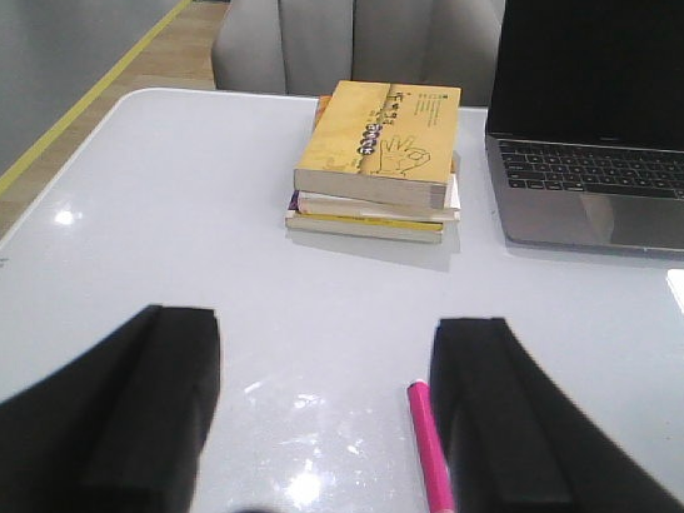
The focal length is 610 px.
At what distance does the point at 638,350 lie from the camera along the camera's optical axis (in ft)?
1.641

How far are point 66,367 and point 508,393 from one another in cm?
6.3

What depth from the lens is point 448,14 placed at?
0.996m

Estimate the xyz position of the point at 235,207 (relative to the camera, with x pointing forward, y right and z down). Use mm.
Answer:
(630, -110, -51)

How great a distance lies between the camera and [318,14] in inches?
40.54

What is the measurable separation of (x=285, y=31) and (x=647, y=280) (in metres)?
0.718

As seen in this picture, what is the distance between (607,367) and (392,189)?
0.230 metres

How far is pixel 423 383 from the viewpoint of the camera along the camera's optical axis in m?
0.445

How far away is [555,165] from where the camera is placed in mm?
696

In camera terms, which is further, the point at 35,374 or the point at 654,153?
the point at 654,153

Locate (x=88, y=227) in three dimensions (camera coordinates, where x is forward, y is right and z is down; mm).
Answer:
(594, -246, -29)

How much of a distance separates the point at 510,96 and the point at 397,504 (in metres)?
0.504

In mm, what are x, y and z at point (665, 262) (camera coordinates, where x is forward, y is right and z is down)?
(586, 304, 5)

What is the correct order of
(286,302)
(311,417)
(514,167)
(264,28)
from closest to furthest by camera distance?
(311,417) < (286,302) < (514,167) < (264,28)

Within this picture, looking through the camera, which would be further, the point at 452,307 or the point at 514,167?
the point at 514,167

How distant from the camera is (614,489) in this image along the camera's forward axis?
2.89 inches

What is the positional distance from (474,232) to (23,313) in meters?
0.413

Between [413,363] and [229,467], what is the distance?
0.511 ft

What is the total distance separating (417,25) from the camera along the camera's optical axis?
3.375 feet

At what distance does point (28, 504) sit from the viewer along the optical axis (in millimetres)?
65

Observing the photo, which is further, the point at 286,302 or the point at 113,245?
the point at 113,245

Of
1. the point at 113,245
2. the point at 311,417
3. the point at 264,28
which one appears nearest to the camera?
the point at 311,417

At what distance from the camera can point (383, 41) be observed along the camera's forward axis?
3.469ft
